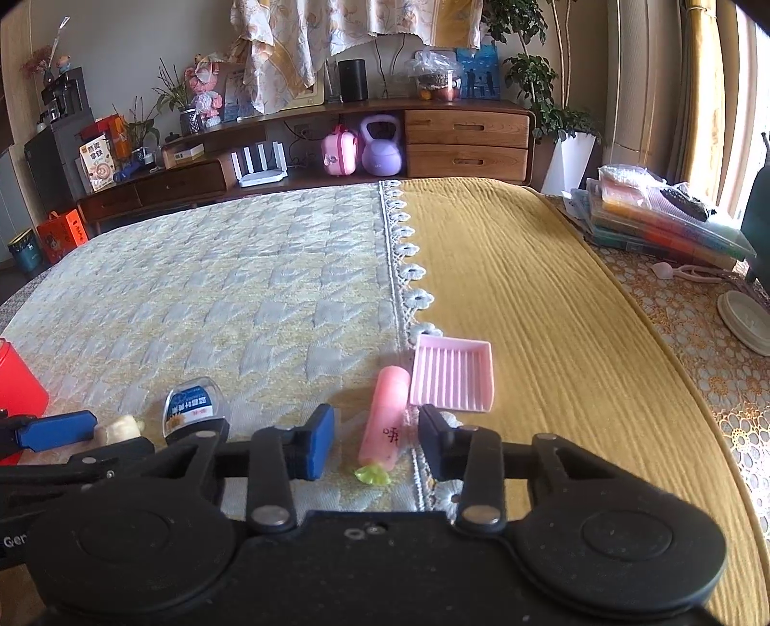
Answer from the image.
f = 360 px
The span of the pink ridged tray from edge to edge is 4.2 cm.
The image puts the pink tube at a depth of 16.6 cm.
The pink tube has a width of 1.5 cm.
